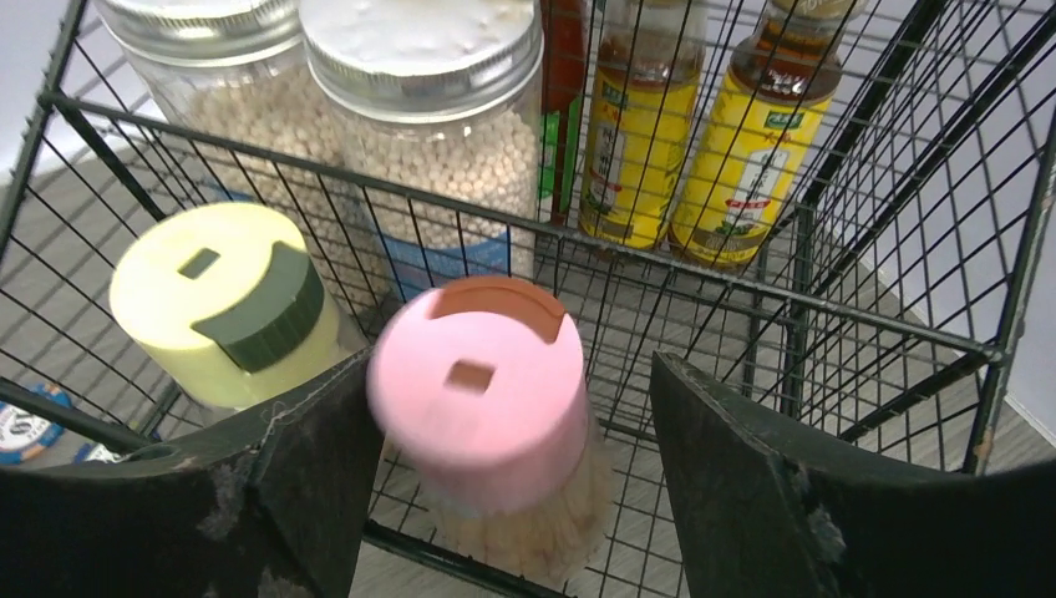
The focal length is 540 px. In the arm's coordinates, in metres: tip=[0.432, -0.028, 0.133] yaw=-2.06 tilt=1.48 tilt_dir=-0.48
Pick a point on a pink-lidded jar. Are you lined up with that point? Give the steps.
Pink-lidded jar: pixel (475, 374)
Where the gripper would land if lowered vertically: (532, 481)
Offset right in the image ≈ -0.006 m
Offset up in the image ≈ -0.026 m, after correcting for the viewing angle (in raw pixels, the point is above the landing spot)
Image right, in the arm's axes = (cos(yaw), sin(yaw)) = (cos(-2.06), sin(-2.06)) = (-0.470, -0.883)
Image up, in the arm's axes = (-sin(yaw), cos(yaw)) = (0.883, -0.470)
Move = offset right × image right + offset up × image up = -0.006 × (-0.470, -0.883) + (-0.026) × (0.883, -0.470) = (-0.020, 0.018) m
Goal = tip + move = (0.432, -0.028) + (-0.020, 0.018) = (0.412, -0.010) m
Distance to move = √((-0.020)² + 0.018²) = 0.027 m
Lined up (within 0.02 m)? 0.027 ≥ 0.02, so no
